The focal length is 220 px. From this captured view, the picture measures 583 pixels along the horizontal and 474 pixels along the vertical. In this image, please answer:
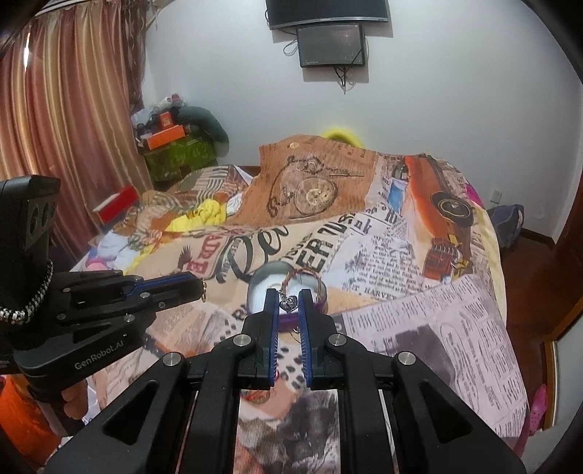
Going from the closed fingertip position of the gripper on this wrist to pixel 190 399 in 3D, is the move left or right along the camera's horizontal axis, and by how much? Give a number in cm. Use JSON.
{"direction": "left", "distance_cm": 3.4}

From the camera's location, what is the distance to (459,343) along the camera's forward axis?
0.190 metres

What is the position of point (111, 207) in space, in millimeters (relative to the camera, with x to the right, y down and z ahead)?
(-944, -184, 960)

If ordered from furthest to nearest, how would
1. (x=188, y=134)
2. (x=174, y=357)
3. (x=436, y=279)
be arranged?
(x=188, y=134), (x=436, y=279), (x=174, y=357)

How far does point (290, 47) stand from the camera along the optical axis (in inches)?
40.95

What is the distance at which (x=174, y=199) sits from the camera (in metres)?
0.970

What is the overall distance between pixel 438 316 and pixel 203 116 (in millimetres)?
1727

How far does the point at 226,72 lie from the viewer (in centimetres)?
127.9

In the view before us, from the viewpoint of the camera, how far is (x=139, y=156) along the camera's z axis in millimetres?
1485

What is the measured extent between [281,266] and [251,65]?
1.540 metres

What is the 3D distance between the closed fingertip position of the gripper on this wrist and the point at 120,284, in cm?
12.2

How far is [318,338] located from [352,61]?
4.604 ft

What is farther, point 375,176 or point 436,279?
point 375,176

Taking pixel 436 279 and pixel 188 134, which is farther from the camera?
pixel 188 134

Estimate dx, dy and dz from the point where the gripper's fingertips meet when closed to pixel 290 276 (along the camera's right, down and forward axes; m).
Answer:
(0.008, 0.010, 0.159)

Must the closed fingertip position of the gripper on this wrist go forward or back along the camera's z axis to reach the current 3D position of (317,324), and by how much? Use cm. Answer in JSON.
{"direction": "back", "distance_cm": 3.9}

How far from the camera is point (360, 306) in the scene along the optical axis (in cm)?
27.6

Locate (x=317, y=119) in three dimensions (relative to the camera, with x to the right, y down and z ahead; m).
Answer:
(0.222, -0.797, 1.317)

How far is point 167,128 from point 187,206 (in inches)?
31.08

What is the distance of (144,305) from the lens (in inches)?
4.56

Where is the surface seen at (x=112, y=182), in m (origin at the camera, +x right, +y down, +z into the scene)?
(-1.384, -0.471, 1.389)

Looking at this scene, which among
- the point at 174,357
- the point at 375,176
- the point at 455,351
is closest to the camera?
the point at 174,357

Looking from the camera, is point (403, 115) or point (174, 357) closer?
point (174, 357)

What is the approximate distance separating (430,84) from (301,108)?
868mm

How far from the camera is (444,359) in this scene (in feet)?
0.594

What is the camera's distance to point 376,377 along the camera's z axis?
0.202 feet

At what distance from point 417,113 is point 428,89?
0.187 m
